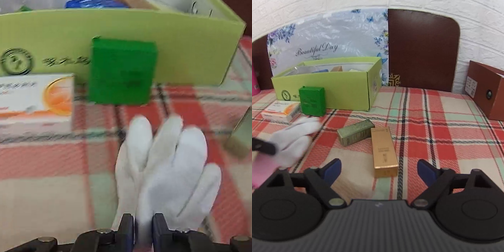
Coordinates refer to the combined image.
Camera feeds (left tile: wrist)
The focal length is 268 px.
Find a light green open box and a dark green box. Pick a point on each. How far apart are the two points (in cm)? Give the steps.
Light green open box: pixel (62, 34), depth ≈ 21.7 cm
Dark green box: pixel (122, 71), depth ≈ 23.4 cm
Difference across the image ≈ 6.4 cm
Depth difference = 23.4 - 21.7 = 1.7 cm
Straight-line distance = √(difference across the image² + depth difference²) = √(6.4² + 1.7²) = 6.6 cm
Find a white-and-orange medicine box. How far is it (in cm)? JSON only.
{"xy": [19, 104], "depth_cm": 21.6}
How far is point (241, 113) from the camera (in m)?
0.286
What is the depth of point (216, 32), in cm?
24.0
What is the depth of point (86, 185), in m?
0.201
